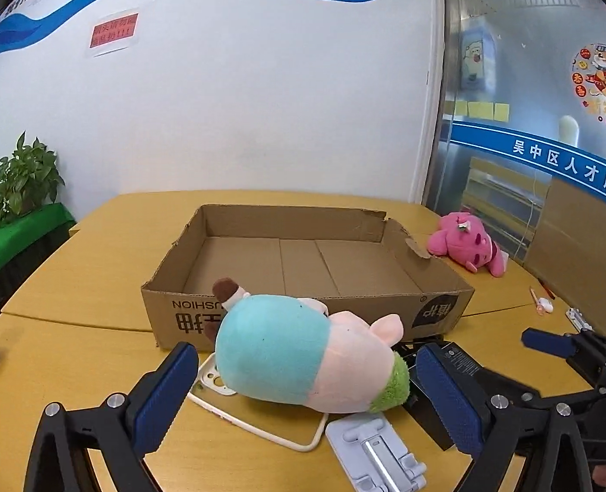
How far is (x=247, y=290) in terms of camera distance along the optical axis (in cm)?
41.9

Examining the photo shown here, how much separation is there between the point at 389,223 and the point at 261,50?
822mm

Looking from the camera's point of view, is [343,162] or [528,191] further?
[343,162]

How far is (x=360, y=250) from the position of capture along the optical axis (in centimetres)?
60.1

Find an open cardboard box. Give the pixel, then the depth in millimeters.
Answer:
[303,266], 511 millimeters

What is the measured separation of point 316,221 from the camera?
615mm

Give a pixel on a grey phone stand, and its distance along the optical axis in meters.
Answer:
(376, 461), 0.169 meters

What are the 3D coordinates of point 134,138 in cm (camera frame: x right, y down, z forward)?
(-68.1, -45.2, 85.6)

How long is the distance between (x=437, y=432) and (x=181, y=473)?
0.26 meters

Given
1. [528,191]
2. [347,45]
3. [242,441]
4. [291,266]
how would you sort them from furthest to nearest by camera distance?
[347,45] > [528,191] > [291,266] > [242,441]

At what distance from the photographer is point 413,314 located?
1.059 feet

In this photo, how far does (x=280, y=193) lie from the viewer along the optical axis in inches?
41.40

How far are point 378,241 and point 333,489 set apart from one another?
1.884 ft

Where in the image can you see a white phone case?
(264, 427)

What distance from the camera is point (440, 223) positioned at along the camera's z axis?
0.86 m

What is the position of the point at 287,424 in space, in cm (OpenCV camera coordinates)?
(-1.6, 17.7, 22.2)

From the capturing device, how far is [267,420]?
22.3 cm

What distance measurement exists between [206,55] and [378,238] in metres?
0.93

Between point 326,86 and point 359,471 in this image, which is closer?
point 359,471

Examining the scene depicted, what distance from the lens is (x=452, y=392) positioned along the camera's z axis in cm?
7.0

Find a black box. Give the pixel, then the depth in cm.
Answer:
(461, 356), 26.6 cm

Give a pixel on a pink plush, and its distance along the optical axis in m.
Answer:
(466,243), 0.575 m
